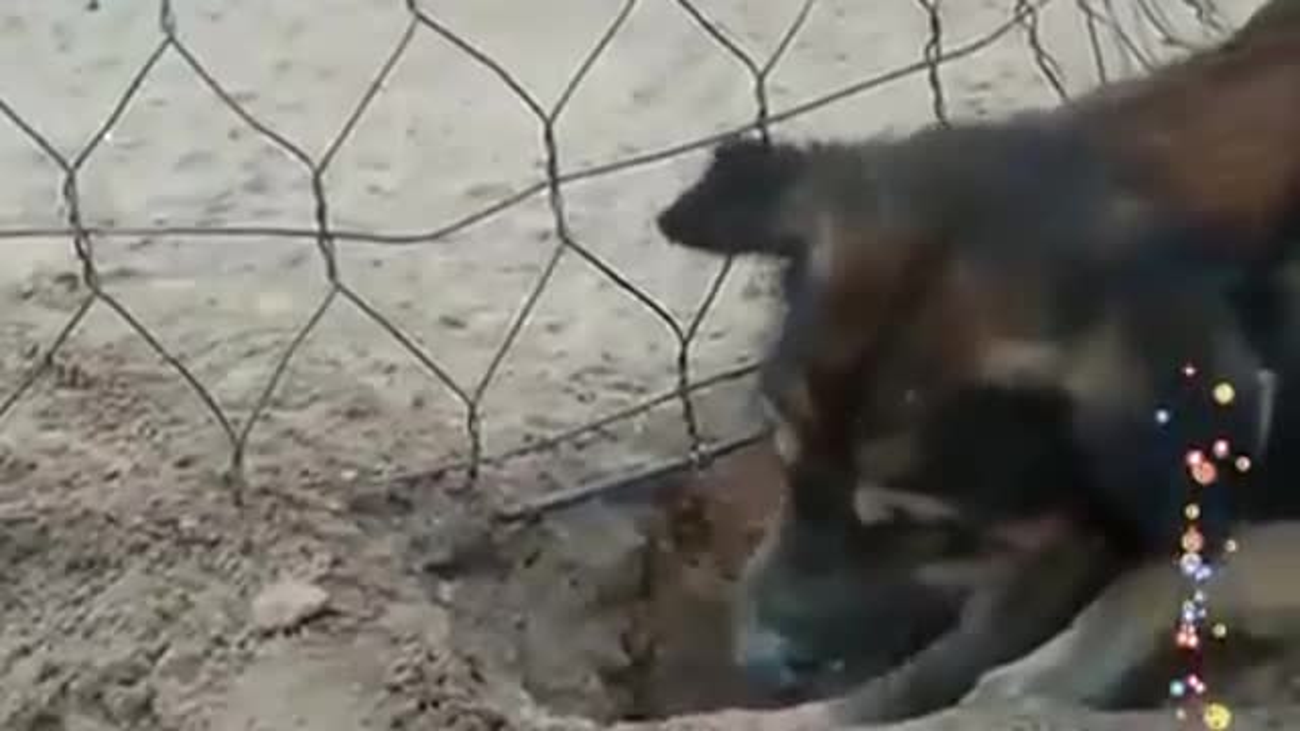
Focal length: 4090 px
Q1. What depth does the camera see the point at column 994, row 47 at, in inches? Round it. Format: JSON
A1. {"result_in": 119}

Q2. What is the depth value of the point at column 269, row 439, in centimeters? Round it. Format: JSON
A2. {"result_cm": 238}

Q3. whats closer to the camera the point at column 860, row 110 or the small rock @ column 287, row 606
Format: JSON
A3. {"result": "small rock @ column 287, row 606"}

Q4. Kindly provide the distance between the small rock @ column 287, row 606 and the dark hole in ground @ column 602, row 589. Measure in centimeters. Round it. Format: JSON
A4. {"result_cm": 23}

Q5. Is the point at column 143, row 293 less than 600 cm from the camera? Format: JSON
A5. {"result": true}

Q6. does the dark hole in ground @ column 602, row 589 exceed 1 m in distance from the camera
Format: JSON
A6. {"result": true}

